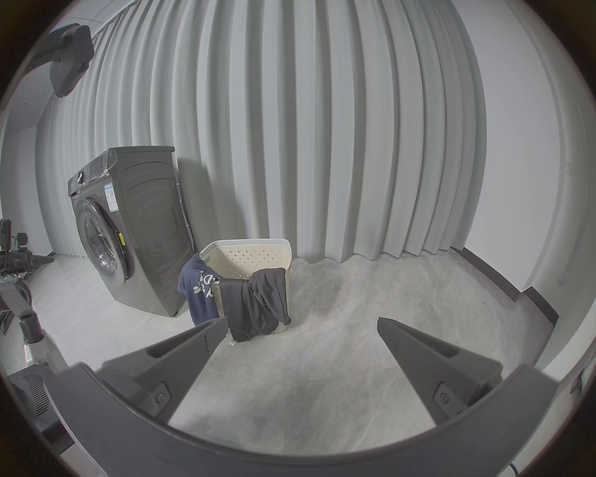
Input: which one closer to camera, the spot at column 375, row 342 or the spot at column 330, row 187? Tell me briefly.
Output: Looks like the spot at column 375, row 342.
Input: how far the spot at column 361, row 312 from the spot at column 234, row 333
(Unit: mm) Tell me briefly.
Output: Just about 598 mm.
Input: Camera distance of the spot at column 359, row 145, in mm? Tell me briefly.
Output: 834 mm or so.
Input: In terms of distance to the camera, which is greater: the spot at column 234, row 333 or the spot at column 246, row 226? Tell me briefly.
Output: Probably the spot at column 246, row 226.
